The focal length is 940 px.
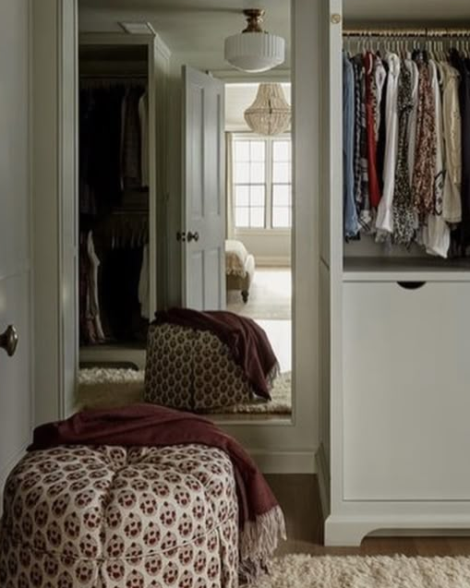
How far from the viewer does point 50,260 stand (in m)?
4.10

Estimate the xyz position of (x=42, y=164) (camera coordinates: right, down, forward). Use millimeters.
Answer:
(-831, -560, 4082)

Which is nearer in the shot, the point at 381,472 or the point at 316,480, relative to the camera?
the point at 381,472

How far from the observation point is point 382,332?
129 inches

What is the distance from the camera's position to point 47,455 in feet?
8.65

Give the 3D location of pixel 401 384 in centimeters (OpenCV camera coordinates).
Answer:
(59, 32, 330)

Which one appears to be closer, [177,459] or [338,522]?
[177,459]

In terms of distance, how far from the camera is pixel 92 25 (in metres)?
4.15

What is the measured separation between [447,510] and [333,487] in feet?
1.35

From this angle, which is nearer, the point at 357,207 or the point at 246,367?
the point at 357,207

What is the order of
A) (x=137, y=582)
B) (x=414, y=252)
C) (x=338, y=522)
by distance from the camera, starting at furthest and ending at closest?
(x=414, y=252) → (x=338, y=522) → (x=137, y=582)

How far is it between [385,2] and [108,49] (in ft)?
4.68

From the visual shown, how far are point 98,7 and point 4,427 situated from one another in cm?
186

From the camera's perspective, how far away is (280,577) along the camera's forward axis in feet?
9.65

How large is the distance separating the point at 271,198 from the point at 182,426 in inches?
58.5

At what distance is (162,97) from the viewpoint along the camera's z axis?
4.21 m

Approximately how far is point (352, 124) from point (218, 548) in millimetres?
1578

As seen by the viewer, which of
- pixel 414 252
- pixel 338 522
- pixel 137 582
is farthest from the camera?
pixel 414 252

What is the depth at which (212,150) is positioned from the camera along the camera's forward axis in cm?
415

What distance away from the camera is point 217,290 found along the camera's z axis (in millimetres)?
4187

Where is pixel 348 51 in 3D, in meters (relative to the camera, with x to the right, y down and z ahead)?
(0.45, -0.97, 3.70)

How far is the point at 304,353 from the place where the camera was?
407 cm

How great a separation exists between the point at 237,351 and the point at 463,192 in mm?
1296
